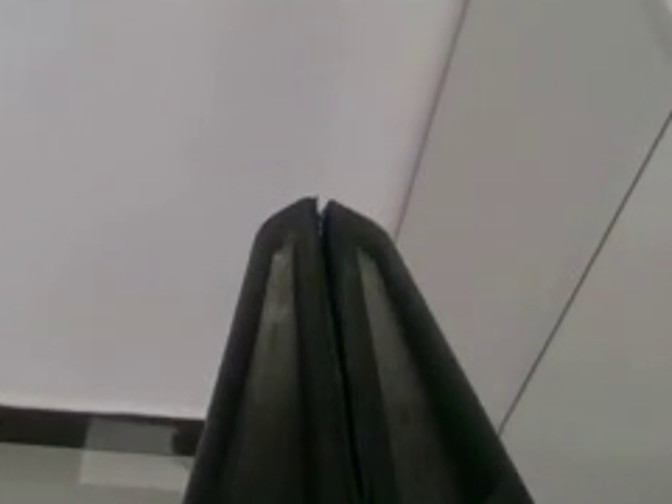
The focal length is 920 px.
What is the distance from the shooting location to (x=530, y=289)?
1.515ft

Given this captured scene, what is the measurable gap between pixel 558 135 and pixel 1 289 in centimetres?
53.7

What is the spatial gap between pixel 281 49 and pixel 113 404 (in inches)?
17.76

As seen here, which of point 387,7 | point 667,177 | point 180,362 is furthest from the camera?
point 180,362

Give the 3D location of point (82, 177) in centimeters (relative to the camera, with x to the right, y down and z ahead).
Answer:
(-19.7, -5.8, 69.9)

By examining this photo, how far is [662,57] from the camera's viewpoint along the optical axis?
341 mm

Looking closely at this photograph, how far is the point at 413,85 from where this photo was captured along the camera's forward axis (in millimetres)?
654

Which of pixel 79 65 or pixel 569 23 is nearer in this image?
pixel 569 23

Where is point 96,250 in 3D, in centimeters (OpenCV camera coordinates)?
(-20.2, -0.1, 75.9)

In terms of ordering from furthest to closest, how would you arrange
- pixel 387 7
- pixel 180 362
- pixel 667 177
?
pixel 180 362 → pixel 387 7 → pixel 667 177

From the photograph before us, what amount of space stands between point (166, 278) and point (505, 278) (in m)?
0.369

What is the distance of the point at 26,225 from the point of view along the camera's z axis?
2.409 feet

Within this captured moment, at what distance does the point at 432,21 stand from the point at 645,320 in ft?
0.912

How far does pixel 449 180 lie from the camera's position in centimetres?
61.6

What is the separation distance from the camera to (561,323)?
0.423 meters

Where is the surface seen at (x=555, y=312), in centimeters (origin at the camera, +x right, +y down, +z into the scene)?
(9.7, 2.7, 42.7)

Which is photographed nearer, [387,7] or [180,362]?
[387,7]

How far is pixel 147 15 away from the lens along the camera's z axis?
0.606 metres

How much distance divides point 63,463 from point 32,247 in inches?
11.78

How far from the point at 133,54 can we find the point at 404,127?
0.201 metres

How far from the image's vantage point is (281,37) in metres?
0.620

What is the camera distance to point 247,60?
631mm
